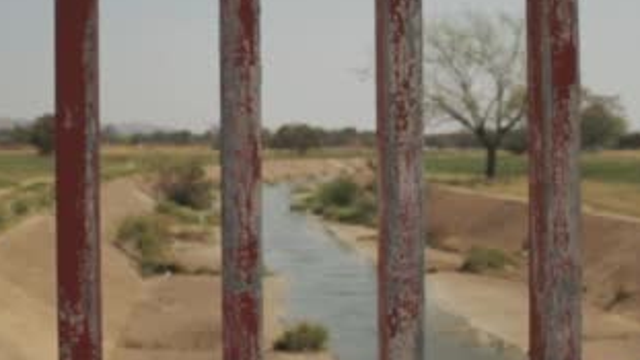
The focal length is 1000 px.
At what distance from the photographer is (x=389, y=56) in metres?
3.31

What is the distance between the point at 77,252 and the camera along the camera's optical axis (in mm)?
3068

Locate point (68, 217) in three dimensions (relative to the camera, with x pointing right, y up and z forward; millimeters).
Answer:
(-770, -114, 3067)

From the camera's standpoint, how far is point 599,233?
82.0ft

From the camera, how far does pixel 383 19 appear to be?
3296mm

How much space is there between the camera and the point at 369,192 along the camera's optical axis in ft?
187

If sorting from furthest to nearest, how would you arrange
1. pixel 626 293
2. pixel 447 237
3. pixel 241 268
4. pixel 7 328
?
pixel 447 237 → pixel 626 293 → pixel 7 328 → pixel 241 268

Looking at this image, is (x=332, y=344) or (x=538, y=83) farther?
(x=332, y=344)

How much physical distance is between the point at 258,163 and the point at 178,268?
23.6 metres

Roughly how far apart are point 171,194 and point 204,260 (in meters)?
21.5

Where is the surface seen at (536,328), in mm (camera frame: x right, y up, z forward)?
(763, -523, 3555)

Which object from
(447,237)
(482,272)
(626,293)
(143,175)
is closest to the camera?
(626,293)

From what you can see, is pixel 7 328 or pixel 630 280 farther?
pixel 630 280

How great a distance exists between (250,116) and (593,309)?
18641 millimetres

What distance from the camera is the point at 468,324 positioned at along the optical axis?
62.0 feet

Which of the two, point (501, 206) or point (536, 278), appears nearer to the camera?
point (536, 278)

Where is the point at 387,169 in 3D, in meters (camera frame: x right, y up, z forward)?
(0.23, 0.03, 3.35)

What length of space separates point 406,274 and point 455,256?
27.9 metres

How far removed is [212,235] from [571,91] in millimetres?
33097

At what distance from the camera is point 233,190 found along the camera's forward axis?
320 centimetres

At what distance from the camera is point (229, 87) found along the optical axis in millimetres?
3186

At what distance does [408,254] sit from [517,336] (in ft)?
48.7

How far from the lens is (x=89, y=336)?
3.09 m
